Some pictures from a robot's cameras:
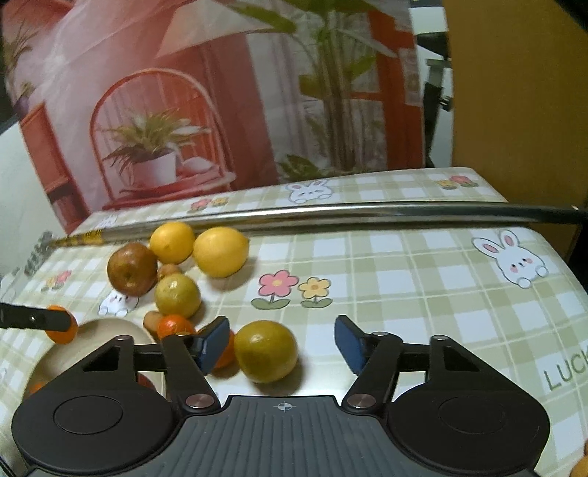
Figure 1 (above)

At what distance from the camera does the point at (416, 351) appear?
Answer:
About 8.4 centimeters
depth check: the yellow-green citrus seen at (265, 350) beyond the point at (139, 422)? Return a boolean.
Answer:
True
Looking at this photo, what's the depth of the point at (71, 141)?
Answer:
About 61.7 centimeters
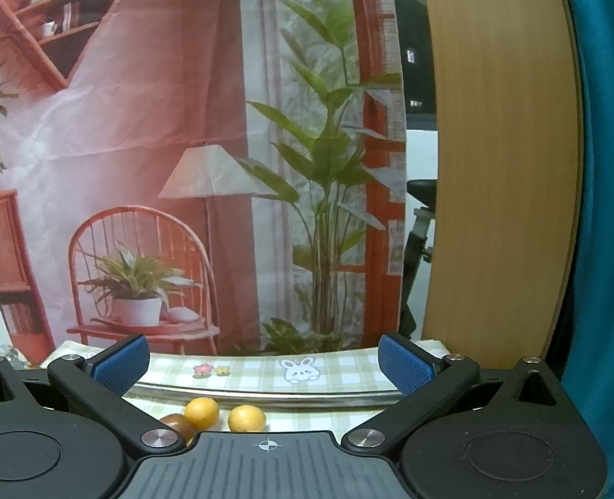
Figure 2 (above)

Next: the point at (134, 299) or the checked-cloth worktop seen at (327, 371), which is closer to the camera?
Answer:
The checked-cloth worktop seen at (327, 371)
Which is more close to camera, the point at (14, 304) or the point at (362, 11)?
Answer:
The point at (362, 11)
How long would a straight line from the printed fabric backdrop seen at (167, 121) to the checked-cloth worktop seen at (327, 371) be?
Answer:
About 67.9 centimeters
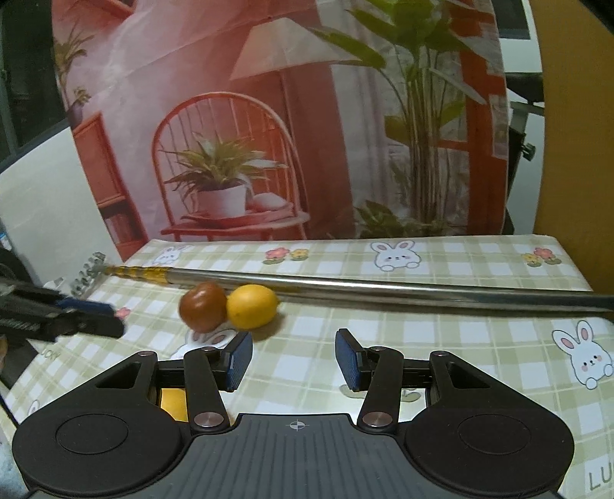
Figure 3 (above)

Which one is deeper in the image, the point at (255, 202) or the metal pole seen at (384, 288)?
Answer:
The point at (255, 202)
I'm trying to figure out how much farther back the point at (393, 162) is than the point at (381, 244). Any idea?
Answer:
About 11.3 centimeters
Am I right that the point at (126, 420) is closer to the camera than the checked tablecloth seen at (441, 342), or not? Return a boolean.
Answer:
True
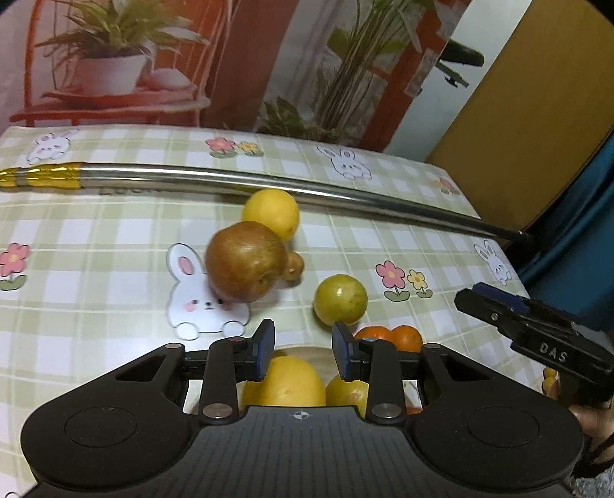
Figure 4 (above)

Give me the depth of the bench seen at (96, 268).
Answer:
About 19.9 centimeters
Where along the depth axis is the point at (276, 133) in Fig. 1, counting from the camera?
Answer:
About 64.0 centimeters
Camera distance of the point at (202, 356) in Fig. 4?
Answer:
About 9.1 centimeters
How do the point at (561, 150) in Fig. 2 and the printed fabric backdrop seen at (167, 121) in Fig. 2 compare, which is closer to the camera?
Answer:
The point at (561, 150) in Fig. 2
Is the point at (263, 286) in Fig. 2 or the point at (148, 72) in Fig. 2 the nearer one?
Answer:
The point at (148, 72) in Fig. 2
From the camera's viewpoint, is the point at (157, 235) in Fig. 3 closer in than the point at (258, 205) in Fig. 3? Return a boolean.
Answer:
False
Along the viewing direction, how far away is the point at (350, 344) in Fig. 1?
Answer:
About 10.7 centimeters
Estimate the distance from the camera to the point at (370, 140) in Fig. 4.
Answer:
About 70.5 centimeters
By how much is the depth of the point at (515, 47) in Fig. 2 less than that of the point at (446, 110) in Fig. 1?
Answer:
24.3 centimeters
